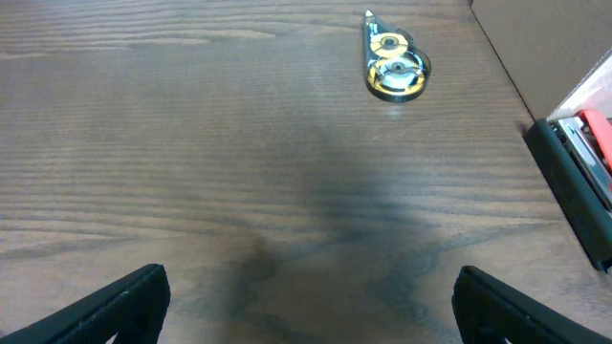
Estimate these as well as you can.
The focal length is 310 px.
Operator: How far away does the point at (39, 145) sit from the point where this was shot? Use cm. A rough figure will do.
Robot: The depth of the point at (39, 145) is 24 centimeters.
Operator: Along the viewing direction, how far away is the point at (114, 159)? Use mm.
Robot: From where the picture was taken, the point at (114, 159) is about 224 millimeters away.
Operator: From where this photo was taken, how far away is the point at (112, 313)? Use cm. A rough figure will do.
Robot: From the lens, the point at (112, 313) is about 7 centimeters away.
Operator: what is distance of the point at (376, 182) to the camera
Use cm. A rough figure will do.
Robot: Measured from the camera, the point at (376, 182) is 20 centimeters away.
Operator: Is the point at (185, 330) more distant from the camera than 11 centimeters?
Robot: yes
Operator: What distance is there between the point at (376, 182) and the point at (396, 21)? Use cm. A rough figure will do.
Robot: As the crow flies, the point at (376, 182) to the point at (396, 21) is 16 centimeters.
